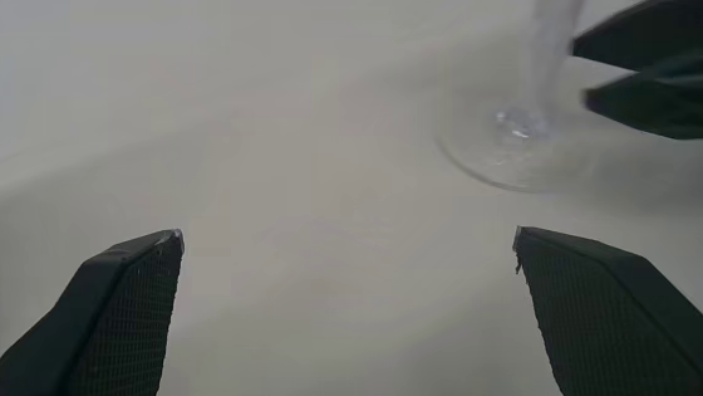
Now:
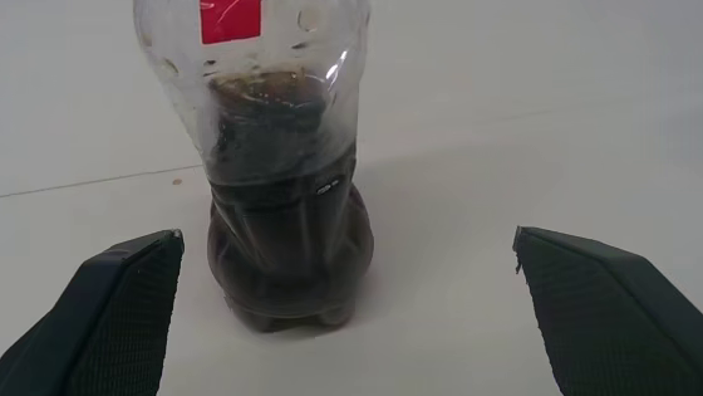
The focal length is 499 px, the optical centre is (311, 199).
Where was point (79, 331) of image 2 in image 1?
on the gripper
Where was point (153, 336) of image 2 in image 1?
on the gripper
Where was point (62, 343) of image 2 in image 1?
on the gripper
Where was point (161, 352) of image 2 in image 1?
on the gripper
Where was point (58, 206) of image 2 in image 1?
out of view
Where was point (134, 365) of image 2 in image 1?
on the gripper
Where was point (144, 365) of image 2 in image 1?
on the gripper
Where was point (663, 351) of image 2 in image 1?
on the gripper
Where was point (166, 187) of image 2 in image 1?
out of view
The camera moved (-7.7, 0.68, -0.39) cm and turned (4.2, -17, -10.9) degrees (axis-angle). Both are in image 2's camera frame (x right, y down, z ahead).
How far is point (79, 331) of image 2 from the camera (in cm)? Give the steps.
Same point in image 1: it moves with the camera, so can't triangulate
Depth by eye ≈ 6.3 cm
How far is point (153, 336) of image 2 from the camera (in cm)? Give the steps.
Same point in image 1: it moves with the camera, so can't triangulate
Depth by eye ≈ 8.3 cm
